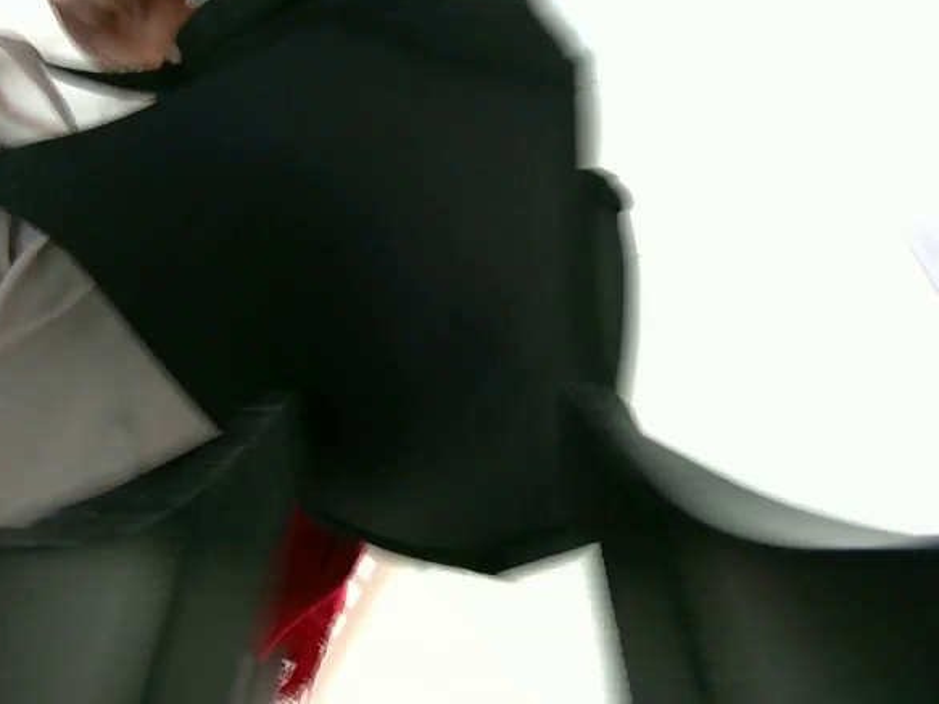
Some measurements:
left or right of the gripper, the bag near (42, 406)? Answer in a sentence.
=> Horizontally, the bag near (42, 406) is offset from the gripper to the left.
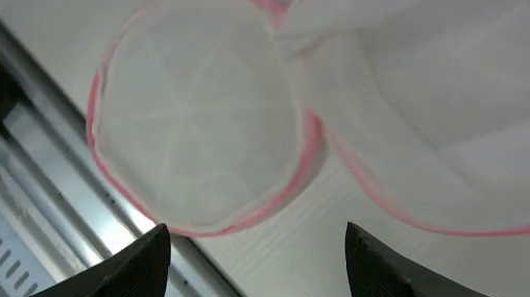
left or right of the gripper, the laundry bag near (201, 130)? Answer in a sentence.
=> Horizontally, the laundry bag near (201, 130) is offset from the gripper to the left.
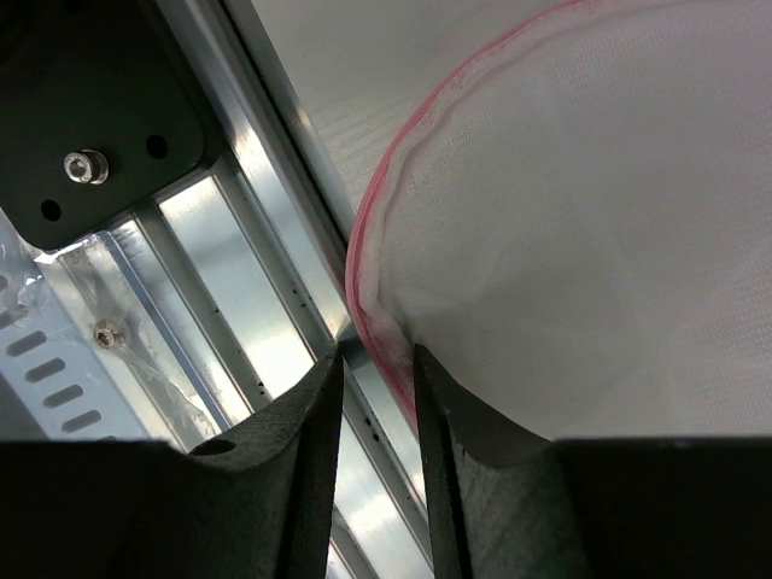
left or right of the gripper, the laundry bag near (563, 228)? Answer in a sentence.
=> Horizontally, the laundry bag near (563, 228) is offset from the gripper to the right.
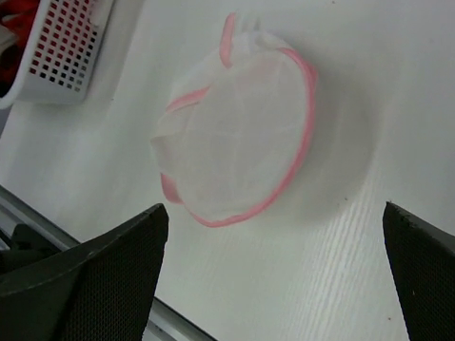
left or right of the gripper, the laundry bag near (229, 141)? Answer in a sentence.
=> Horizontally, the laundry bag near (229, 141) is offset from the gripper to the left.
